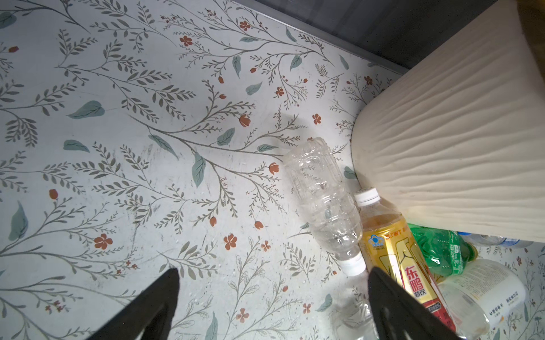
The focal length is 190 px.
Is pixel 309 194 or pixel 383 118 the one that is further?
pixel 383 118

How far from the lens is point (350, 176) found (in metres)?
0.309

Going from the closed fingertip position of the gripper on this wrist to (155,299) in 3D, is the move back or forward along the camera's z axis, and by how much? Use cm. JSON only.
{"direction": "back", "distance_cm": 1.9}

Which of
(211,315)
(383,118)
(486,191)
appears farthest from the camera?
(383,118)

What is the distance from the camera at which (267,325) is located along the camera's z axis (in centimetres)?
23.0

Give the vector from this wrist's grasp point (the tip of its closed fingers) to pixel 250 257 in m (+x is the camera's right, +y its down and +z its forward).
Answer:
(-0.027, 0.050, 0.143)

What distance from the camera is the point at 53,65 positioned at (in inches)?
8.20

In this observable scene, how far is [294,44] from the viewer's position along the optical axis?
319mm

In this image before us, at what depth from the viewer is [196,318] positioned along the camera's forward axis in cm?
20.8

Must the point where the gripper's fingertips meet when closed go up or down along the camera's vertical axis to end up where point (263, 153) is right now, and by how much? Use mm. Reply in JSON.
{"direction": "up", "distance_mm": 73}

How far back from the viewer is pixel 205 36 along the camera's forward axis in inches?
10.64

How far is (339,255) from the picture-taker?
244mm

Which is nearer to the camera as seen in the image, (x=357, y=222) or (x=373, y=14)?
(x=357, y=222)

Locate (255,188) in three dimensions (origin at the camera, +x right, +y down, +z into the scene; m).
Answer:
(-0.022, 0.023, 0.255)

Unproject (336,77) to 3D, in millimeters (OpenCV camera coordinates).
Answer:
(112, -152, 335)

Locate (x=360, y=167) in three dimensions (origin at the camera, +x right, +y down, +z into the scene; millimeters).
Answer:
(136, -4, 298)

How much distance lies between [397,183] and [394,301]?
209 mm

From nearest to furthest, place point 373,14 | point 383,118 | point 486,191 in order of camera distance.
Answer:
point 486,191 < point 383,118 < point 373,14

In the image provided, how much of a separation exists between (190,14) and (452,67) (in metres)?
0.321

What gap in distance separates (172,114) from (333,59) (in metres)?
0.283

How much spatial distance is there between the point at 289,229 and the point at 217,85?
20.8cm

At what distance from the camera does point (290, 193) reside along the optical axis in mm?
270

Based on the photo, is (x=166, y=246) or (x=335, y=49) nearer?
(x=166, y=246)

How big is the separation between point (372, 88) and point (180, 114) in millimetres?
336

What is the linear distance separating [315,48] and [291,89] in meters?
0.096

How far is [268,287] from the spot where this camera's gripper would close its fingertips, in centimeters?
16.7

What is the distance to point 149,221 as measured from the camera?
21.0cm
